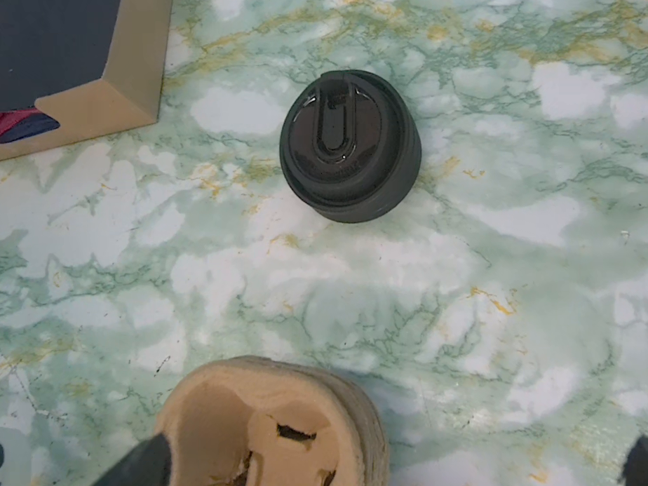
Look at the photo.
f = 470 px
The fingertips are 175 mm off the table.
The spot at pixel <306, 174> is 33 mm above the table.
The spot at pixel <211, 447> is 52 mm above the table.
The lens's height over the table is 280 mm.
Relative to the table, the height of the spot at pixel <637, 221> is 0 mm.
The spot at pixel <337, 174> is 32 mm above the table.
